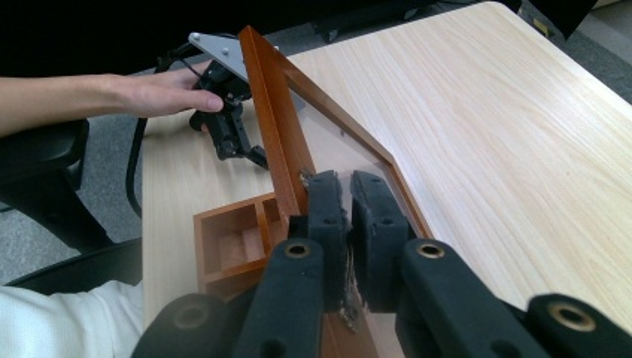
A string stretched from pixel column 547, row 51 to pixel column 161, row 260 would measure 576 mm.
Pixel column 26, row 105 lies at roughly 353 mm from the camera.
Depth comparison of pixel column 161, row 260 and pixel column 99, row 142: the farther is pixel column 99, row 142.
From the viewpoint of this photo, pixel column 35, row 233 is 1136 mm away.
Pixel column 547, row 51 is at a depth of 458 mm.
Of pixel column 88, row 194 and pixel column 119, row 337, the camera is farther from pixel column 88, row 194.
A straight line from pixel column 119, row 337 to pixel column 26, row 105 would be 280 mm long.
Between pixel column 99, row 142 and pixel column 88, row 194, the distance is 261 mm.
